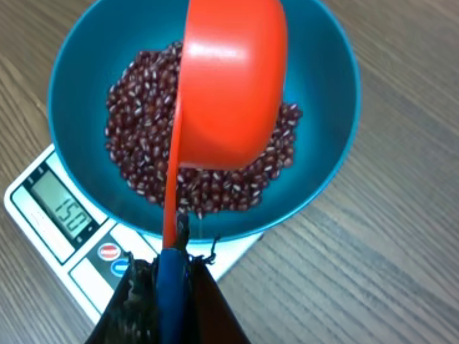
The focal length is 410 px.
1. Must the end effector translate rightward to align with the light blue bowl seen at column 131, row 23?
no
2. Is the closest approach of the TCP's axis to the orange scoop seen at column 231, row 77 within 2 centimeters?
no
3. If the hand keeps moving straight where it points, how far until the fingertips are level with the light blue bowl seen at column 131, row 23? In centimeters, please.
Still 20.2 centimeters.
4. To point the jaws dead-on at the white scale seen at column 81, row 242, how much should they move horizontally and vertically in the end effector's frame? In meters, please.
It's 0.069 meters left and 0.114 meters down.
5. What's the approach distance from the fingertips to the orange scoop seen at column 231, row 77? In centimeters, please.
Estimated 5.1 centimeters.
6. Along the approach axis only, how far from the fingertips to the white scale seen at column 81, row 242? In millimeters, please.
Around 152 millimeters to go.
